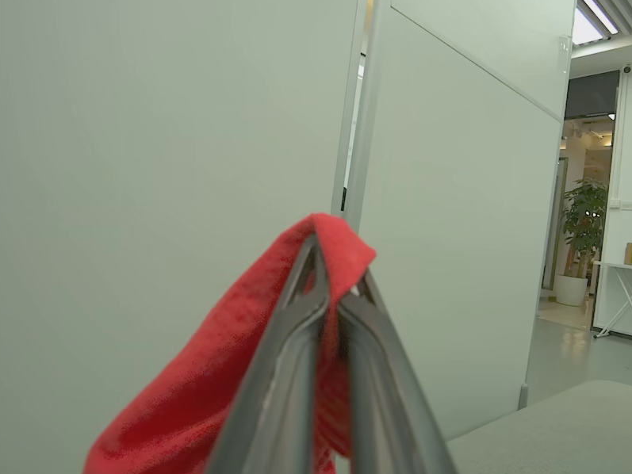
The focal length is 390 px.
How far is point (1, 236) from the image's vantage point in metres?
0.480

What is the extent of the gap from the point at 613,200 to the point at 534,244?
3.298 metres

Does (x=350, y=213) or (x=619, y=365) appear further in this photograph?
(x=619, y=365)

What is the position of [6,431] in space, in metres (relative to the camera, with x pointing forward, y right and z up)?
(0.506, -0.410, -0.259)

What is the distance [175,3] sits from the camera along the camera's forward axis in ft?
1.898

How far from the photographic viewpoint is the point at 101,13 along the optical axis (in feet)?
1.704

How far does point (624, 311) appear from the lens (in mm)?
3554

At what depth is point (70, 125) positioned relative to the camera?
0.513 m

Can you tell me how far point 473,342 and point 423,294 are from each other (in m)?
0.313

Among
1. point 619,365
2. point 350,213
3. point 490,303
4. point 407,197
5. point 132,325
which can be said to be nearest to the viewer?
point 132,325

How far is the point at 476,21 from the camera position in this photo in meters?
1.026

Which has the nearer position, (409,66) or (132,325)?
(132,325)

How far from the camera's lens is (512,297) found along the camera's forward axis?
51.04 inches

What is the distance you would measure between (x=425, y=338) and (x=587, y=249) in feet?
13.605

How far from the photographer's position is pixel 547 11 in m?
1.256

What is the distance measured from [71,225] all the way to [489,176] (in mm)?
1060

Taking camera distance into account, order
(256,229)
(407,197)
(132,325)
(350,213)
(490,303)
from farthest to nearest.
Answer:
(490,303), (407,197), (350,213), (256,229), (132,325)

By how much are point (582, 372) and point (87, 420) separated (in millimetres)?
2987

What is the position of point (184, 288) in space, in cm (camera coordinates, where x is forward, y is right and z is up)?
(63.7, -21.3, -8.3)

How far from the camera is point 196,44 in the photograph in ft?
1.983

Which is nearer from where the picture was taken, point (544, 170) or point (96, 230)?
point (96, 230)

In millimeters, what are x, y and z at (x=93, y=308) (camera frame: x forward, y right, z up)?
(557, -318, -103)

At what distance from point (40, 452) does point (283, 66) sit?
717 mm
